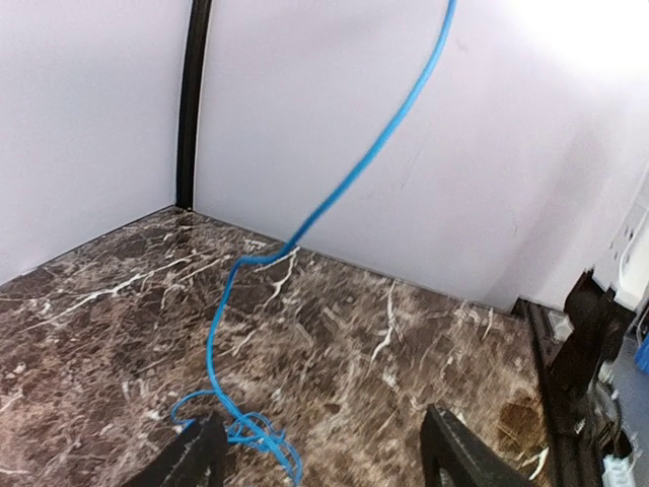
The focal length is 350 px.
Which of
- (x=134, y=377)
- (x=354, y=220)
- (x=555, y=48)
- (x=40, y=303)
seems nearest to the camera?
(x=134, y=377)

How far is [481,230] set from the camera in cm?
55.1

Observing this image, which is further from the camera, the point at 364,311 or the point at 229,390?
the point at 364,311

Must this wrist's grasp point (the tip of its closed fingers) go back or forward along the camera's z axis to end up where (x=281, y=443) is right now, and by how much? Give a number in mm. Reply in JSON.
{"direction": "forward", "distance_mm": 174}

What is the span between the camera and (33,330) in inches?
12.06

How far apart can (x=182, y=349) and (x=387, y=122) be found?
1.502 feet

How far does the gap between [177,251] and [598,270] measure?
1.928ft

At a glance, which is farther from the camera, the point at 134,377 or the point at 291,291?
the point at 291,291

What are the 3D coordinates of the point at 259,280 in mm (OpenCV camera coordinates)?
(-82, 51, 492)

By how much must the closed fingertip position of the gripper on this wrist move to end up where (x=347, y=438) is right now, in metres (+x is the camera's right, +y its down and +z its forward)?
(0.026, 0.121, 0.188)

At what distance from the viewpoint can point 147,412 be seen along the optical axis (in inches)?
10.43

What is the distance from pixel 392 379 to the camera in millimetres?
356

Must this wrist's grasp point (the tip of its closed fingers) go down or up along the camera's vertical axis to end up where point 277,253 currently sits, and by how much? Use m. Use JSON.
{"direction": "up", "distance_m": 0.040}

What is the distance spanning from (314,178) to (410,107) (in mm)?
215

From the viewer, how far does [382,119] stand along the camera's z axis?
0.548 meters

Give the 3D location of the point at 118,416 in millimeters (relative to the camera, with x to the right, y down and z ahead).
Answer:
(-178, 154, 252)

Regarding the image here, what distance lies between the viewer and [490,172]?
512mm

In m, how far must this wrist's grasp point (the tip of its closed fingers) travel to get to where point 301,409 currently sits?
0.237

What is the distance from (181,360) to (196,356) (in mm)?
17

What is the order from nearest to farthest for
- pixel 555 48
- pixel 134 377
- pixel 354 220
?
pixel 134 377, pixel 555 48, pixel 354 220

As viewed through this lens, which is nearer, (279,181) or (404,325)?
(404,325)

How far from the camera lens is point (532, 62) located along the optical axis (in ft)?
1.378

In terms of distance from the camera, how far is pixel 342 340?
40.4 centimetres

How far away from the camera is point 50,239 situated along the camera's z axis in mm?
451

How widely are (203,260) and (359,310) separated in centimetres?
24.7

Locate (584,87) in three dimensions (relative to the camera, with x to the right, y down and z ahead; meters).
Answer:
(0.427, -0.249, 0.399)

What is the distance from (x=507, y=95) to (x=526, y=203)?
0.586 feet
